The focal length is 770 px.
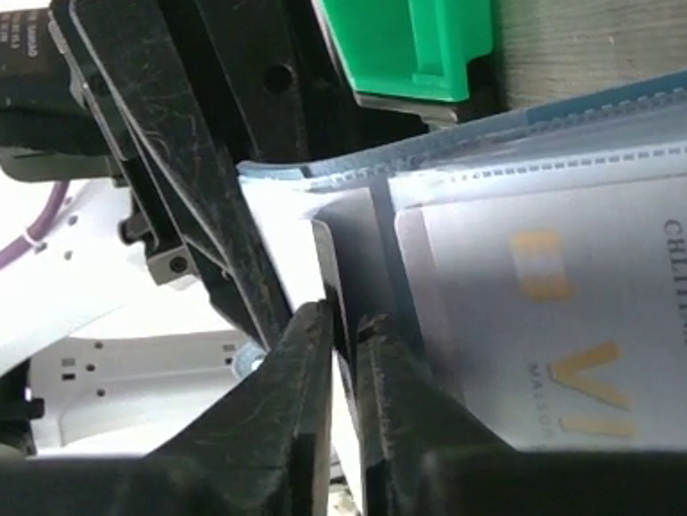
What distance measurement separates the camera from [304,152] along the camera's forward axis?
19.6 centimetres

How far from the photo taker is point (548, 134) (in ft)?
0.398

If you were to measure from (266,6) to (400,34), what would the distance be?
26.0 cm

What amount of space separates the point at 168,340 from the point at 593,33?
354 mm

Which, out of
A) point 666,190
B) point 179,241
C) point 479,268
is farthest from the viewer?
point 179,241

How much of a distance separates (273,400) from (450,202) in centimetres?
5.1

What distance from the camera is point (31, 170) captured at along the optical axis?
0.319 metres

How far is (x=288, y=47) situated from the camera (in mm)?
201

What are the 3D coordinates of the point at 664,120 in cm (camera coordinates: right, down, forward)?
(4.7, -2.0, 11.1)

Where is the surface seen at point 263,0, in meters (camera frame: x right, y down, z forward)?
(-0.021, -0.067, 0.200)

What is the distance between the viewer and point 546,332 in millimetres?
125

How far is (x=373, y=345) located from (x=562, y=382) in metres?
0.034

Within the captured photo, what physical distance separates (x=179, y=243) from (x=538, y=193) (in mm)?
152

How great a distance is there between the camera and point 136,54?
0.199 m

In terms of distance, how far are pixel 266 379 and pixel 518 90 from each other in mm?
331

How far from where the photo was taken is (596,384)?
12.3cm

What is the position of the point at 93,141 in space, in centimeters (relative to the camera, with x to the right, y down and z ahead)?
(-9.9, -4.6, 30.6)

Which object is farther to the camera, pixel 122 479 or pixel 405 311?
pixel 405 311

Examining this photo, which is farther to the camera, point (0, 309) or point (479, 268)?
point (0, 309)

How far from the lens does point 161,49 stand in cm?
19.9

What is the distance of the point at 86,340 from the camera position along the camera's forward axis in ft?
1.683

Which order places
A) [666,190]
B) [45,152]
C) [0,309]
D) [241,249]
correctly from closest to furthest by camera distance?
[666,190] → [241,249] → [45,152] → [0,309]
